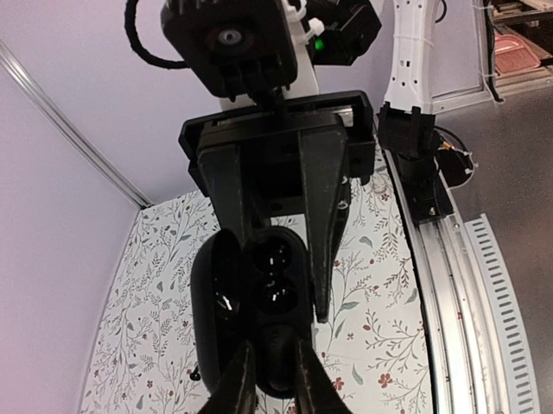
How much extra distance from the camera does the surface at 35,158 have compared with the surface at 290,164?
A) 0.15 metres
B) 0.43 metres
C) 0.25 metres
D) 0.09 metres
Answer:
B
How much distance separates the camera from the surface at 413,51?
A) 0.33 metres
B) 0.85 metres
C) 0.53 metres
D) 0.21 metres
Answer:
A
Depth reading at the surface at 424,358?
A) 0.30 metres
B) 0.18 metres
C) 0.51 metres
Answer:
A
